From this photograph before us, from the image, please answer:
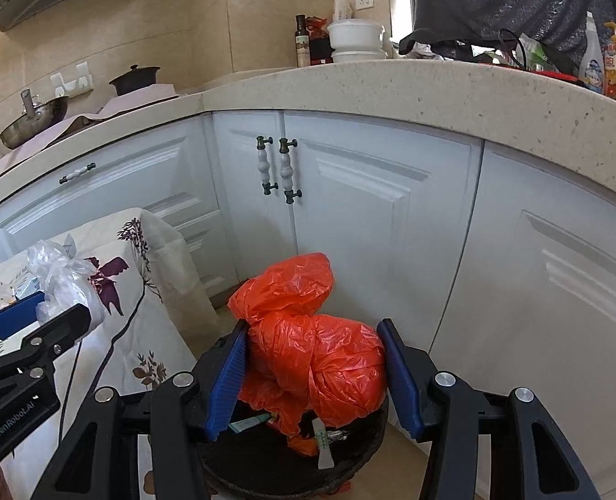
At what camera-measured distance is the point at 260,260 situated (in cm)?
84.2

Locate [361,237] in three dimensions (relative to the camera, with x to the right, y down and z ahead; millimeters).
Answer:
(78, -18, 408)

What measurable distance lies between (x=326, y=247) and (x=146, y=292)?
30.9cm

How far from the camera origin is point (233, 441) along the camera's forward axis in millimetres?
344

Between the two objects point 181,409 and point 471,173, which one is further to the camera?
point 471,173

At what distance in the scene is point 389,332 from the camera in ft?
0.325

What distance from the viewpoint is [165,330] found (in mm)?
379

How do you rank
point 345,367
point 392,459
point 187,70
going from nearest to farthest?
point 345,367
point 392,459
point 187,70

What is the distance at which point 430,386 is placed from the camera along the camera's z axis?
0.069 meters

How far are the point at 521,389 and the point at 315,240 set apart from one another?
0.471 m

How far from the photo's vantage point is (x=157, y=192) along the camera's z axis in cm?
73.1

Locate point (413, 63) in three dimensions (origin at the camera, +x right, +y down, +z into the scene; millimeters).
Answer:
(89, -162, 192)

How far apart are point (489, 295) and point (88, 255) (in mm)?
520

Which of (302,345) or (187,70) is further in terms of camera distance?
(187,70)

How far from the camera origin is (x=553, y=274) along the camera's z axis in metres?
0.182

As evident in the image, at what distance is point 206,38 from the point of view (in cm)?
81.2

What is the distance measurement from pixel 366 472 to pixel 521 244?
538 millimetres
